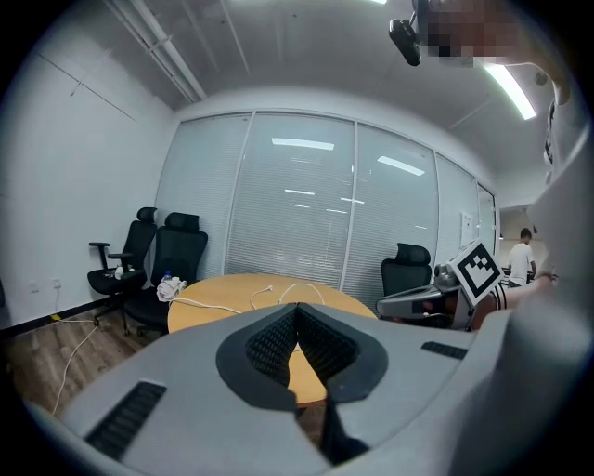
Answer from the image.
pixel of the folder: not in frame
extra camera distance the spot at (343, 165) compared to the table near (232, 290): 0.455 m
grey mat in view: no
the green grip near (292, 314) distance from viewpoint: no green grip in this image
